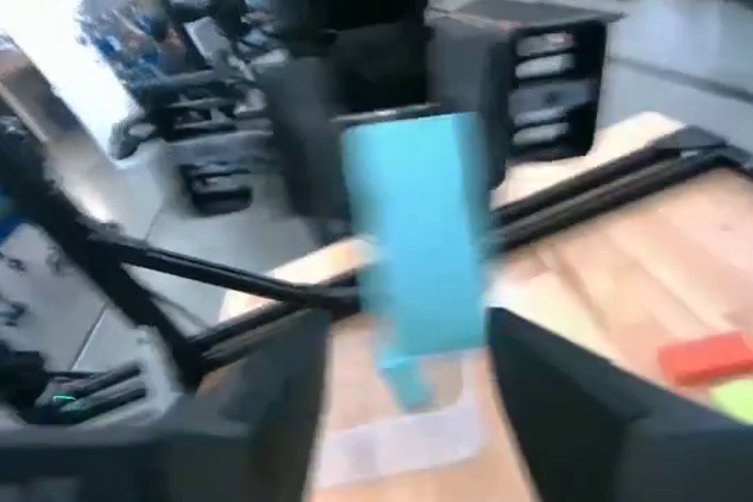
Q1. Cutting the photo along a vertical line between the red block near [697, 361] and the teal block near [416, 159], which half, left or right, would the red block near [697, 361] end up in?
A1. right

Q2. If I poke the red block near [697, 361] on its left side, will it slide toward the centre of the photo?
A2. no

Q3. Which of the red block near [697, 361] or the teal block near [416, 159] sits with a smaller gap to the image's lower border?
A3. the red block

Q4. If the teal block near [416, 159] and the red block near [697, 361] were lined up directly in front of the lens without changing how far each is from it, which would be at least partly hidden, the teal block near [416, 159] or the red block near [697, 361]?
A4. the red block

